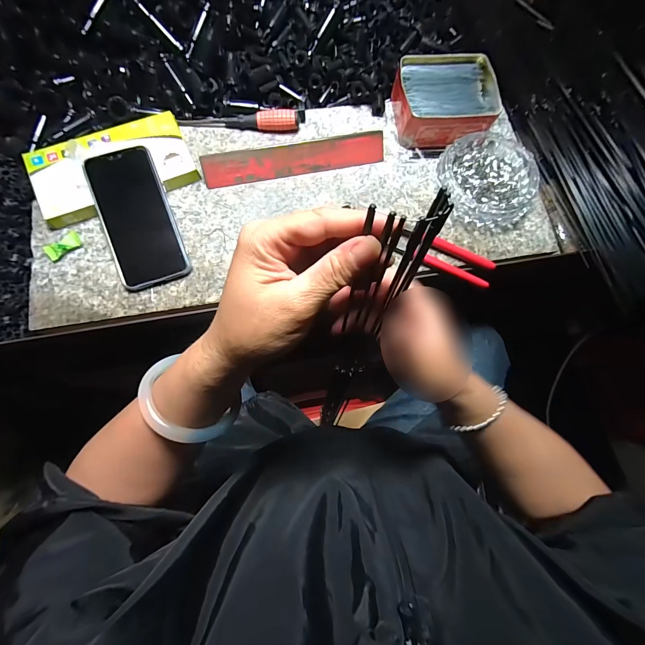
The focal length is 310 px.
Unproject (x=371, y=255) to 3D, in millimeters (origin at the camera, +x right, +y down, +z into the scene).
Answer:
(25, -34, 157)

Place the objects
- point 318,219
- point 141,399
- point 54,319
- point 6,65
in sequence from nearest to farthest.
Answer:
point 318,219, point 141,399, point 54,319, point 6,65

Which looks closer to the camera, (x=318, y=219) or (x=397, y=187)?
(x=318, y=219)

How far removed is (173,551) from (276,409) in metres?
0.351

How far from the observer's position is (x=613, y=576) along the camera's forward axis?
0.708 feet

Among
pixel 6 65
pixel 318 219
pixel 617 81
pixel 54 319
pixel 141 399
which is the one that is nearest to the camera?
pixel 318 219

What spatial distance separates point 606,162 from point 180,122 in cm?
59.0

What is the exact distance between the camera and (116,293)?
0.353 m

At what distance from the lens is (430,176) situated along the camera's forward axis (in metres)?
0.415

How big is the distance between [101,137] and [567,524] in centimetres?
62.8

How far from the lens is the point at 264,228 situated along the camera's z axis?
160 millimetres

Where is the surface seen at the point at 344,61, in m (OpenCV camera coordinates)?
(0.030, -0.352, 0.416)

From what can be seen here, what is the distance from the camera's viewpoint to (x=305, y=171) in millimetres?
404

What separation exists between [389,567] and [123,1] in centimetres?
67.9

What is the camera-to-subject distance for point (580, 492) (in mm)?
268

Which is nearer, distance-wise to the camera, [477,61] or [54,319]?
[54,319]

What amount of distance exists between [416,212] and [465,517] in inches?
13.22

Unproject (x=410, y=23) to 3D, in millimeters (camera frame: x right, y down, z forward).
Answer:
(122, -417, 430)

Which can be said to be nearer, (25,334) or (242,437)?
(25,334)

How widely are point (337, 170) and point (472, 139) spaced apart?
0.183 meters

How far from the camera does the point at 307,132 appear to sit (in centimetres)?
42.3

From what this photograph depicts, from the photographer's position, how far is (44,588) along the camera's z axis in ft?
0.590

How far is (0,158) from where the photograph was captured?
371 mm
